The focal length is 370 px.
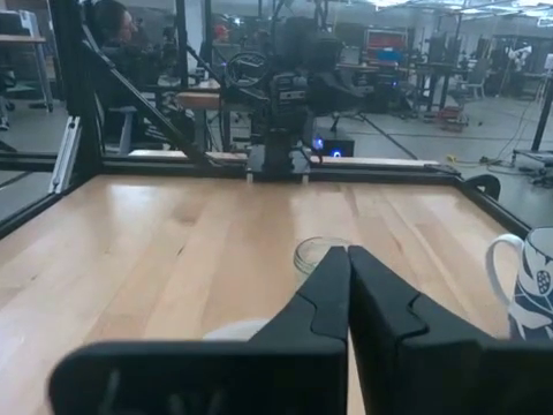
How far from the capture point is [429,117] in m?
4.493

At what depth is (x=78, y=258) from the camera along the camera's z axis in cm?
46.9

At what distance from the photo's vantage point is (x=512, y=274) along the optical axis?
1.454ft

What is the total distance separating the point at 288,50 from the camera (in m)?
0.596

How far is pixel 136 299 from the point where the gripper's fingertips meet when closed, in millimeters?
339

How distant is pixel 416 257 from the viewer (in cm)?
48.2

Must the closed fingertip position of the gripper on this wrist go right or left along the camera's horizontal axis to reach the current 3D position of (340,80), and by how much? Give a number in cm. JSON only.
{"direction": "right", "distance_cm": 7.8}

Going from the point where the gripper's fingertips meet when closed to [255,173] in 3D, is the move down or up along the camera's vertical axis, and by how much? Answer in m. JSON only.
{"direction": "up", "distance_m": 0.085}

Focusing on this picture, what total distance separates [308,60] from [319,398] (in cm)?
60.3

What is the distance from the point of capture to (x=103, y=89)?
73.0 centimetres

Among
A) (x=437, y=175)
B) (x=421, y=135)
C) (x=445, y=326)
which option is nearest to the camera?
(x=445, y=326)

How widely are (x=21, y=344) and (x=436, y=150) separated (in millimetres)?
4034

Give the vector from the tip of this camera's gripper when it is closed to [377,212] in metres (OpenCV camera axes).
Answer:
(0.150, -0.010, 0.514)

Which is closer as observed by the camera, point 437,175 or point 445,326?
point 445,326

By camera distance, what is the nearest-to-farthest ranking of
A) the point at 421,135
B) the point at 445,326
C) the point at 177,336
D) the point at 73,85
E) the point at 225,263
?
the point at 445,326, the point at 177,336, the point at 225,263, the point at 73,85, the point at 421,135

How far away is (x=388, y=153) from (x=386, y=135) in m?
0.668

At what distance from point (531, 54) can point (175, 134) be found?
4.946 meters

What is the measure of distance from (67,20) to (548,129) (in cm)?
467.1

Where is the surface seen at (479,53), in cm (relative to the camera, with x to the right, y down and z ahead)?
(243.3, -184.3, 423.9)

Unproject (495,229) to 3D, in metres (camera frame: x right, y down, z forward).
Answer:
(0.351, 0.036, 0.566)

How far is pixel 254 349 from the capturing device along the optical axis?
0.036m

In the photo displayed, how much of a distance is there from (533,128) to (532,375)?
197.61 inches

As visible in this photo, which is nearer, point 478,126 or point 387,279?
point 387,279

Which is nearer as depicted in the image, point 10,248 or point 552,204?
point 10,248

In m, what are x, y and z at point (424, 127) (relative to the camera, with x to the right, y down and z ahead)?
(1.816, -0.982, 4.428)

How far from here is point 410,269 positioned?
454 millimetres

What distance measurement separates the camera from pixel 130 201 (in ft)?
2.097
